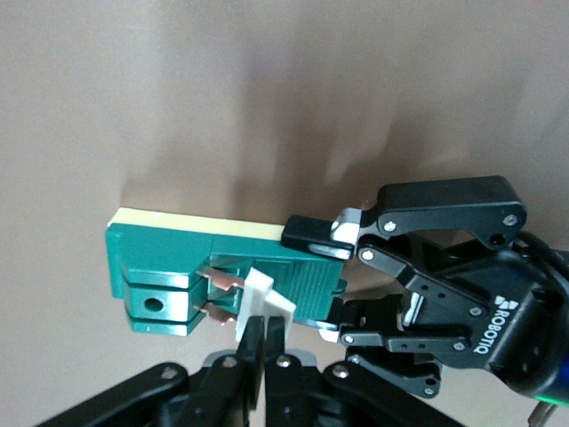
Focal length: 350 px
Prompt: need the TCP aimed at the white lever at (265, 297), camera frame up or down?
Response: up

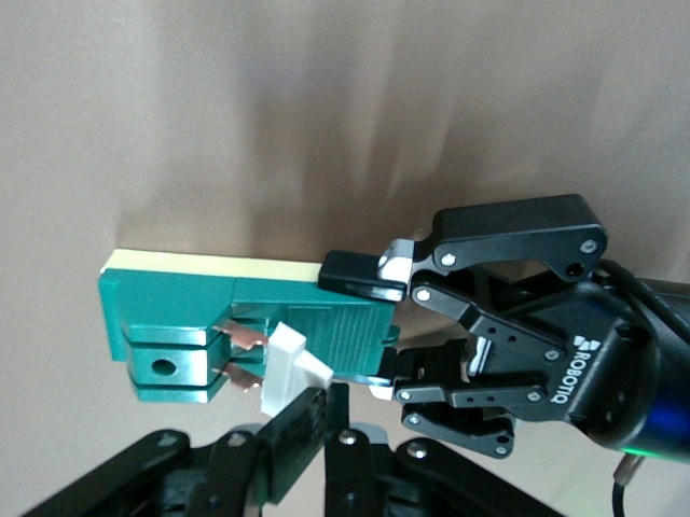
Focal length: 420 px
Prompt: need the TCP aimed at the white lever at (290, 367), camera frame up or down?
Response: up

